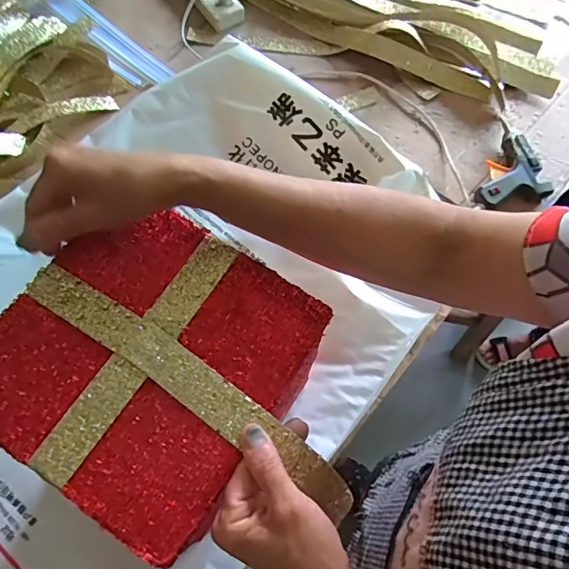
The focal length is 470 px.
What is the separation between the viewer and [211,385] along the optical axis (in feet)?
1.080

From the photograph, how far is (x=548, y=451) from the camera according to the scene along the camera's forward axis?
0.204 meters

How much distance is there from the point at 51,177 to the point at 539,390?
0.322 meters

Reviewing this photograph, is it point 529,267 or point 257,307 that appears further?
point 257,307

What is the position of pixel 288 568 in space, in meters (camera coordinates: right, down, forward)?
(0.002, 0.169, 0.282)

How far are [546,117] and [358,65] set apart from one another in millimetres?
309

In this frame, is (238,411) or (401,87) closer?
(238,411)

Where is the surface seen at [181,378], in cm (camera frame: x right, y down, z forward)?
(-7.2, 6.5, 33.1)

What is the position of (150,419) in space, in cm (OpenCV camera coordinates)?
(-9.1, 9.2, 32.4)

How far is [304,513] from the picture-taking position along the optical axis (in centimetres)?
28.7

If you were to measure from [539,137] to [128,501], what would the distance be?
75.0cm

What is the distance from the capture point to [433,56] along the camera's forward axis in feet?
2.551

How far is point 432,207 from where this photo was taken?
34.1 cm

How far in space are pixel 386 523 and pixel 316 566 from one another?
18.2cm

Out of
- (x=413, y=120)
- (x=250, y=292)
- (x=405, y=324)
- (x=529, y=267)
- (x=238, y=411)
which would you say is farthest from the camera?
(x=413, y=120)

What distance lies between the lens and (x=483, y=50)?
77.6 centimetres

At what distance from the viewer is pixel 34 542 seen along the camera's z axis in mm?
512

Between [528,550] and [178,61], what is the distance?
82.3 cm

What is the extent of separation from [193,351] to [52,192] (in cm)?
14.7

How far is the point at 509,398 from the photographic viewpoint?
0.239 m

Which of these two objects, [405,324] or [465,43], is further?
[465,43]

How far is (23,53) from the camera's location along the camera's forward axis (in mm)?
731

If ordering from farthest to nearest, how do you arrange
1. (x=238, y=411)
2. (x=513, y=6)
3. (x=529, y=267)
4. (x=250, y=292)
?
(x=513, y=6), (x=250, y=292), (x=238, y=411), (x=529, y=267)
